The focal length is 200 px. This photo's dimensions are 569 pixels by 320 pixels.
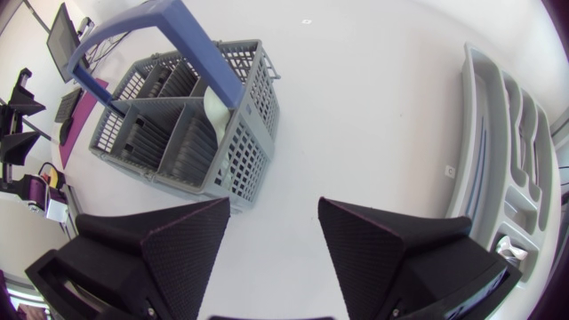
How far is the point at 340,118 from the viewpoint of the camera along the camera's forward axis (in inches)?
10.04

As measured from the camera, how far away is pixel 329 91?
27.7cm

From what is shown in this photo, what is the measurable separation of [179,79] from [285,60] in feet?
0.584

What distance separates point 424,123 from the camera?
0.225 meters

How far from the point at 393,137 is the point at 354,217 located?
201 millimetres

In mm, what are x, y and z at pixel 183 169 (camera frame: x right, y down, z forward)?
(-89, 19, 179)

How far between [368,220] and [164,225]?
67mm

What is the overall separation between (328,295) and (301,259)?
0.055 m

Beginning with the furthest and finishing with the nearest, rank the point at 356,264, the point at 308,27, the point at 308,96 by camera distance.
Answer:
the point at 308,27 → the point at 308,96 → the point at 356,264

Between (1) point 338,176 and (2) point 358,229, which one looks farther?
(1) point 338,176

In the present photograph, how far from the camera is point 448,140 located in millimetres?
207

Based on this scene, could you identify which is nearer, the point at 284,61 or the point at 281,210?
the point at 281,210

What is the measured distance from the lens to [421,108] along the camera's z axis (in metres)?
0.234

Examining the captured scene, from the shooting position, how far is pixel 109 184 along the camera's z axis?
12.04 inches

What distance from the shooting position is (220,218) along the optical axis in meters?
0.095

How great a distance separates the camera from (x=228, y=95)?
0.481 feet

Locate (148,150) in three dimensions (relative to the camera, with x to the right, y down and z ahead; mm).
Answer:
(-166, 1, 226)
